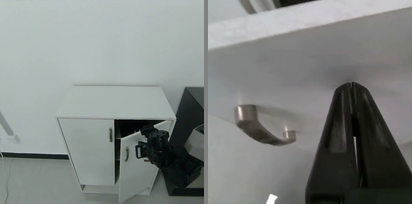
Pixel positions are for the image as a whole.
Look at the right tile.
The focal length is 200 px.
Prompt: How far into the scene is the point at <237, 190>, counting from the camera (inches)? Just the number.
Response: 37.9

Prompt: Next, the distance between the point at <214, 147> and the point at <263, 162>. In inches, please. Just the number.
Response: 10.0

Prompt: distance from camera to the point at <263, 162> (inches)? Just the number.
Response: 37.8

Prompt: I'd like the distance from the camera to the point at <214, 147>. In inches, please. Just the number.
Response: 40.4

Prompt: Please compute the straight-line distance between the point at <223, 173> and the point at <272, 150>. In inches, please. Just the number.
Response: 10.0

Prompt: If you stretched a string from the point at <237, 190> straight to the point at <220, 162>, how long would it be (inches)? Just the number.
Response: 6.0

Prompt: What's the distance to the point at <304, 160> from the camera position (inches)? Just the number.
Response: 36.1

